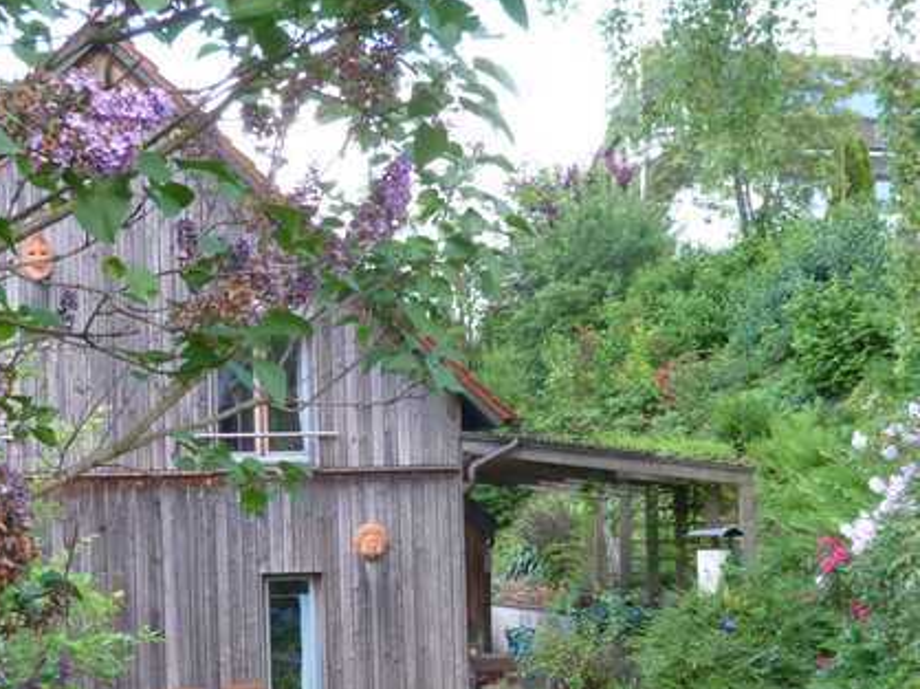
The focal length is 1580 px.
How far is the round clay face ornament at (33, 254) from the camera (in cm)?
1007.0
